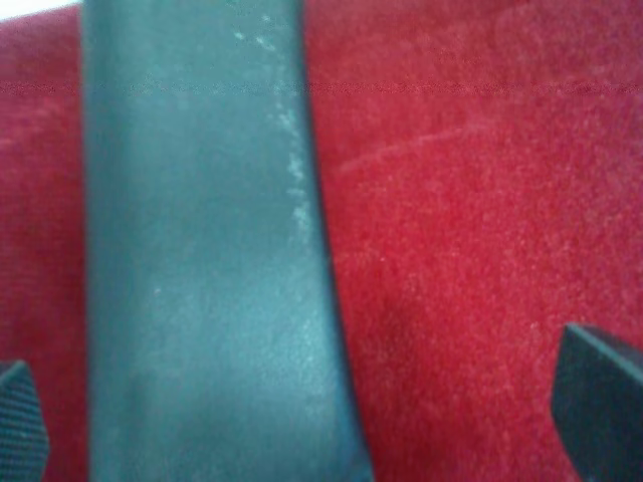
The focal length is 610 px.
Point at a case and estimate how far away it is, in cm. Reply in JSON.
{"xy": [201, 251], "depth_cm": 16.2}
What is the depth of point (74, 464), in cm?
18.5
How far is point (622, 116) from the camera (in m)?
0.195
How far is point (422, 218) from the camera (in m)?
0.193
